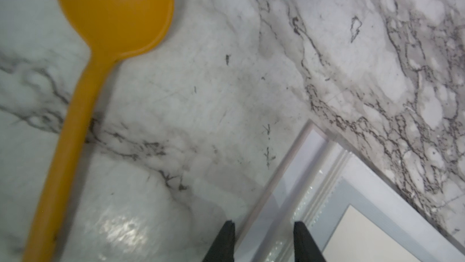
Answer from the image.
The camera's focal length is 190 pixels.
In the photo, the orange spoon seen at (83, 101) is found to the left of the gripper.
